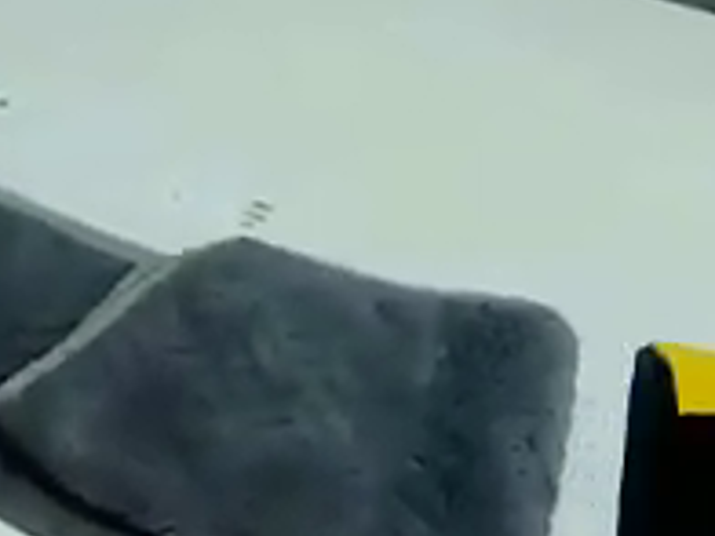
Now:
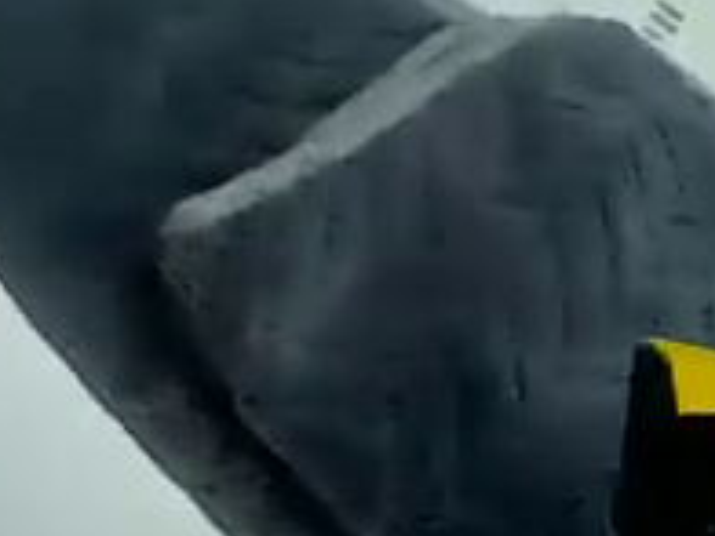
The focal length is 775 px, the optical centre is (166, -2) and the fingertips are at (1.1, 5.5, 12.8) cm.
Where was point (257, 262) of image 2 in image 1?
[47, 409]
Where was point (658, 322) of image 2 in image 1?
[297, 396]
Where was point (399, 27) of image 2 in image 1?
[106, 273]
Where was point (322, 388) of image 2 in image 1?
[100, 461]
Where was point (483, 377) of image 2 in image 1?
[194, 439]
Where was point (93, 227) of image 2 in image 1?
out of view
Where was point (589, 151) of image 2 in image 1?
[230, 315]
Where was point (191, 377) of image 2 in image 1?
[34, 478]
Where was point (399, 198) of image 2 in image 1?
[121, 361]
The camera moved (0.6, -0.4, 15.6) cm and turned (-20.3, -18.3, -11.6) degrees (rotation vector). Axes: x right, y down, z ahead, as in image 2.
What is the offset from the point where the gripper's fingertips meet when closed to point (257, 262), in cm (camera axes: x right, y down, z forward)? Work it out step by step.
Same point in image 1: (47, 409)
Lens distortion: too large to triangulate
Estimated depth ≈ 15.9 cm
Right of the camera ≈ 2.0 cm
Down from the camera ≈ 5.7 cm
From the fingertips = (right, down, depth) - fingertips = (2.0, 5.7, 15.9) - (1.1, 5.5, 12.8) = (0.9, 0.2, 3.1) cm
Is that point where the fingertips would close? no
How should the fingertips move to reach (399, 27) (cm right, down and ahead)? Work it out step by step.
Same point in image 1: (106, 273)
Lens distortion: too large to triangulate
Estimated depth ≈ 23.7 cm
Right of the camera ≈ 7.4 cm
Down from the camera ≈ 0.9 cm
From the fingertips = (right, down, depth) - fingertips = (7.4, 0.9, 23.7) - (1.1, 5.5, 12.8) = (6.3, -4.6, 10.9) cm
Is that point where the fingertips would close? no
